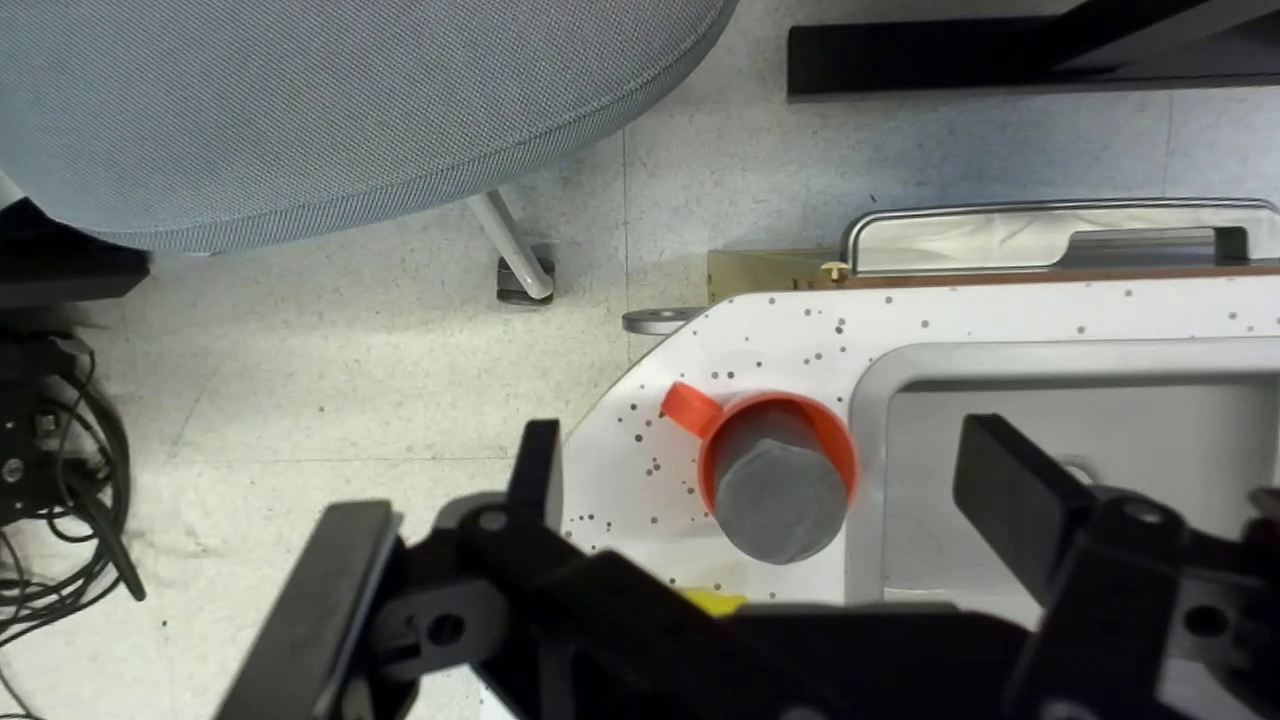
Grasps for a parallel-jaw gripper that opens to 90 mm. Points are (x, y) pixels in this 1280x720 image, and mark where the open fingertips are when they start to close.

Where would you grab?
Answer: [[690, 512], [872, 435]]

